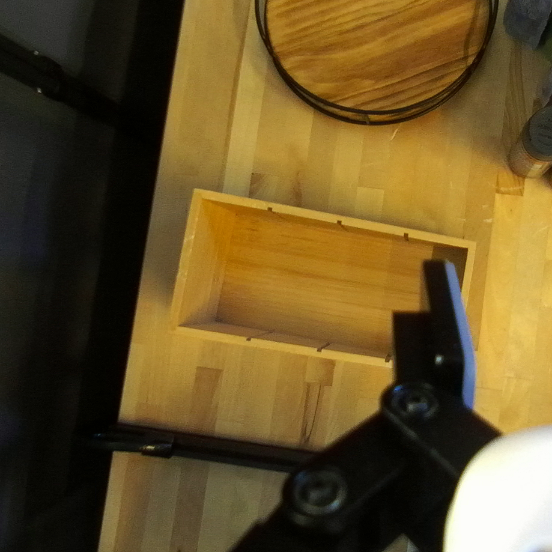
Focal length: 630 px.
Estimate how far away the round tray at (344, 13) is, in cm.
65.1
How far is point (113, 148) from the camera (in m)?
0.861
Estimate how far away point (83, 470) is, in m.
0.838
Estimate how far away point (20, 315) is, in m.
0.699
